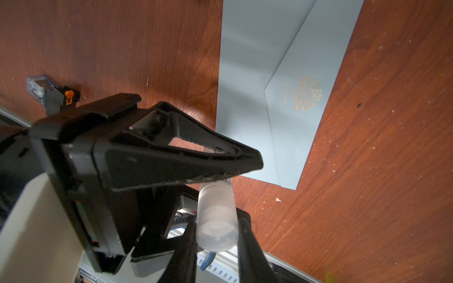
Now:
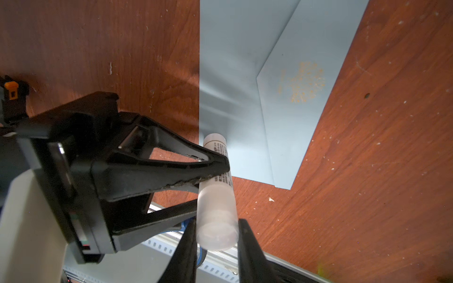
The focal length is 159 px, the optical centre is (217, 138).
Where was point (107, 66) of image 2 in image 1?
[144, 79]
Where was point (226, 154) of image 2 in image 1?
moved
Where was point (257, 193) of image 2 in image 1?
[264, 193]
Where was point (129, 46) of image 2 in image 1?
[164, 64]
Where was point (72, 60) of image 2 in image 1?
[118, 75]
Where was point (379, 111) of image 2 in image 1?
[371, 119]
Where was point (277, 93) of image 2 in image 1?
[282, 102]
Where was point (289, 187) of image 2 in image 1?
[294, 188]
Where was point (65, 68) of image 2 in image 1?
[111, 80]
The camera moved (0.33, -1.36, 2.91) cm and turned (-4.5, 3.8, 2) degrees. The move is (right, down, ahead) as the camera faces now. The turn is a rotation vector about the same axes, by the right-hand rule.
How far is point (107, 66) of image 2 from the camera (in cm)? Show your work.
Same point in image 1: (144, 79)
Lens distortion: small, but non-square pixels can throw off triangulation
Depth ≈ 16.0 cm
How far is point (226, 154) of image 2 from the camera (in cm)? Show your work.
Same point in image 1: it moved, so can't triangulate
Depth ≈ 14.8 cm
